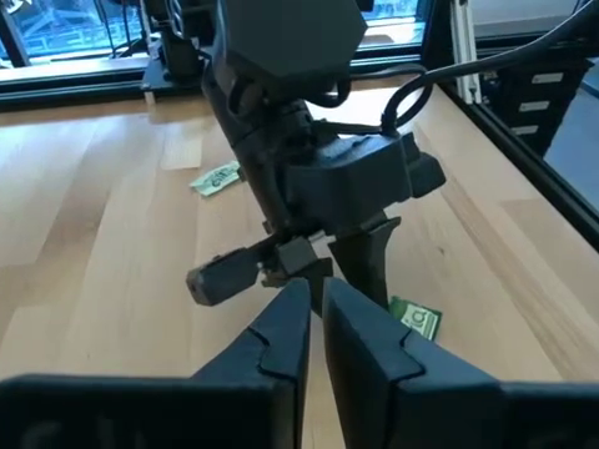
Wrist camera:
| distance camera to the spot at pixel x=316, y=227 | 23.7 cm |
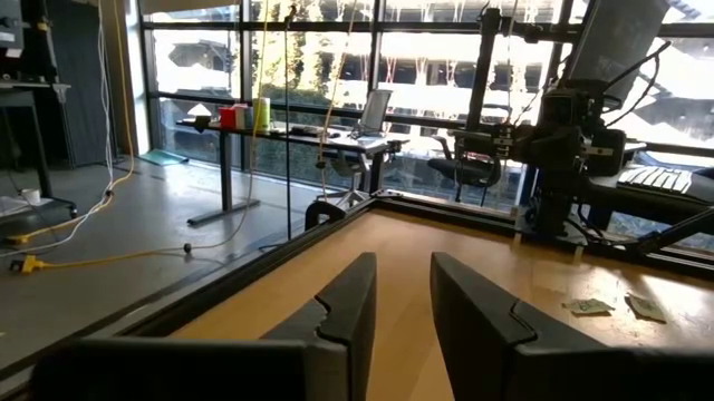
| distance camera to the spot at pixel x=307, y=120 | 352.3 cm |
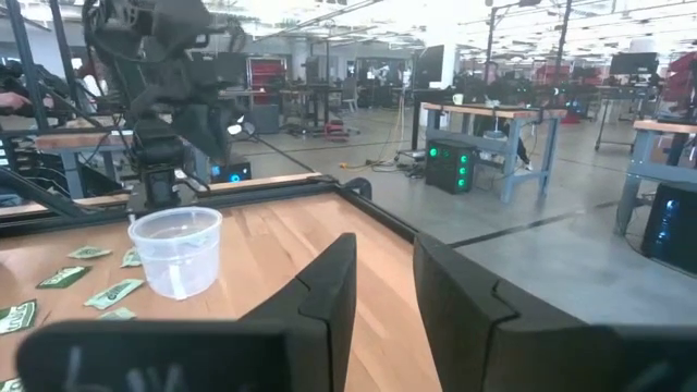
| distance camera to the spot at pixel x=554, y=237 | 256.6 cm |
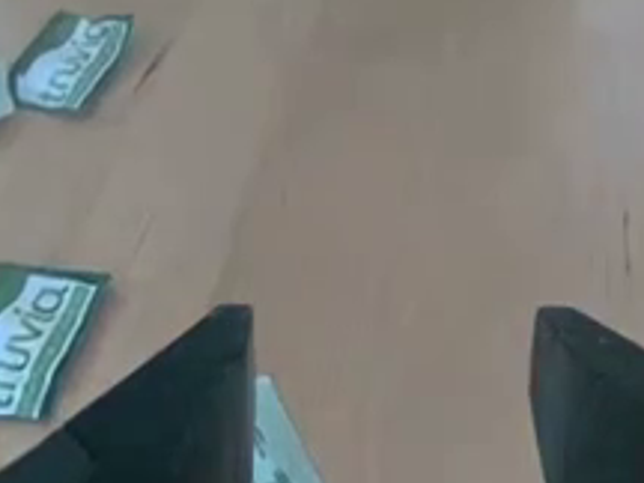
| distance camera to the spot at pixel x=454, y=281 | 27.5 cm |
